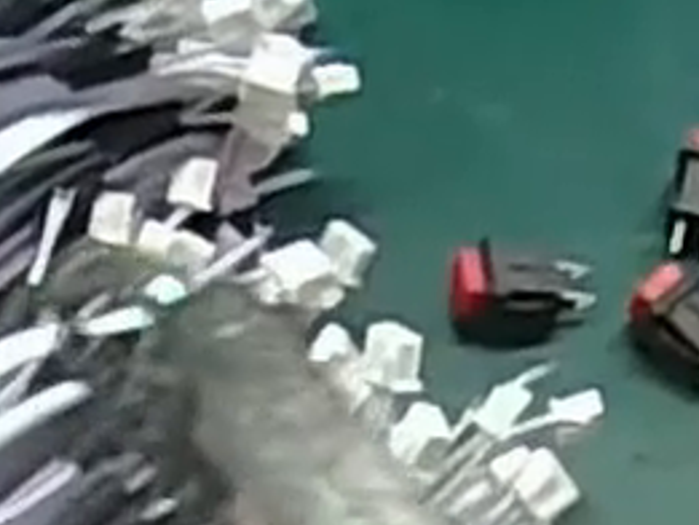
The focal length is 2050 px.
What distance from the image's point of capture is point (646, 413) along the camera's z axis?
1.195 feet

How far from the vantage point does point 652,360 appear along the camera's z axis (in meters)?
0.37

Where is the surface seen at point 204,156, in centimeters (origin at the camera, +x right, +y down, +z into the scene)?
(-2.4, -1.7, 33.9)

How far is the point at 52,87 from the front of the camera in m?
0.33

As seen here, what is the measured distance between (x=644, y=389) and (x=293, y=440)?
0.20 metres

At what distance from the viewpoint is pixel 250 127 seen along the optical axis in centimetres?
34.5

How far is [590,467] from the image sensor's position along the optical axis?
355 millimetres

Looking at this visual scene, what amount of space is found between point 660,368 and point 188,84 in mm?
102

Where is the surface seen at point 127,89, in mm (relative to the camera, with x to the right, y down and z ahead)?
(-36, -28, 331)

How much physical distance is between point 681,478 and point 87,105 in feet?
0.40

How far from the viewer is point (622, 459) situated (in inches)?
14.08

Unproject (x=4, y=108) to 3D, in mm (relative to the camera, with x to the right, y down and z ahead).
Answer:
(-55, -25, 331)

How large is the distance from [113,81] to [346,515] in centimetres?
17.2

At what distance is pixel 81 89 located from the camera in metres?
0.33

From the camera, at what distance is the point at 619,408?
0.36m

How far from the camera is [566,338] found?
1.215 feet

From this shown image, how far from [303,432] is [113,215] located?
6.67 inches
